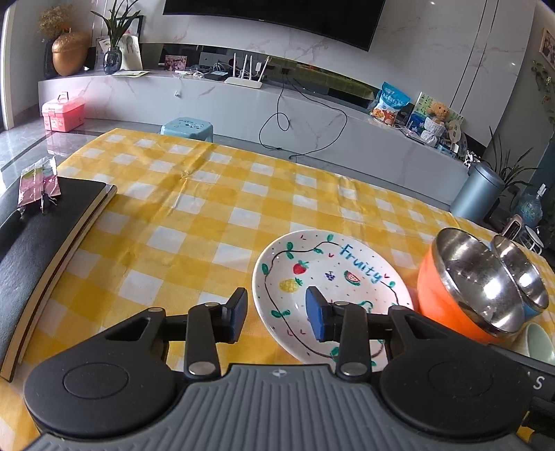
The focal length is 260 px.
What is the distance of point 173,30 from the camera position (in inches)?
45.81

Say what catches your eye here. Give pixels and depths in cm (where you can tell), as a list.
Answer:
- pink packet [38, 184]
- pale green bowl [539, 342]
- black notebook [45, 236]
- yellow checked tablecloth [191, 215]: 25.4 cm
- light blue stool [187, 127]: 104.3 cm
- orange steel-lined bowl [437, 295]: 17.5 cm

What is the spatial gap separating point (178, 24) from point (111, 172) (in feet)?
5.103

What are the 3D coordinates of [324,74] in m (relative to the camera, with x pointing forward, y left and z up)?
(1.377, -0.283, 0.972)

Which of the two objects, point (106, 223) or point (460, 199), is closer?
point (106, 223)

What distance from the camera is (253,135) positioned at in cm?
136.8

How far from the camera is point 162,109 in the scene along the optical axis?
4.178 feet

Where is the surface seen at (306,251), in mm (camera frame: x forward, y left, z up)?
(245, -27, -19)

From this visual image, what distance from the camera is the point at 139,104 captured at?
124.7cm

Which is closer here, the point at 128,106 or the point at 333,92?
the point at 128,106

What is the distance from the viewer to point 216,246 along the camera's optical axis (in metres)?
0.232

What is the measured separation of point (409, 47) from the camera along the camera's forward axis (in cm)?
113.5

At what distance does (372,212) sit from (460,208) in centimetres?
150.0

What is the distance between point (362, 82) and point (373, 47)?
0.256 m

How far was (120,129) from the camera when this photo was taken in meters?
0.369

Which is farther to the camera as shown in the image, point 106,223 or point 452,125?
point 452,125

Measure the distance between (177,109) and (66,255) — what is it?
138.1 cm

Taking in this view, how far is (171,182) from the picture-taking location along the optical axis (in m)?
0.286
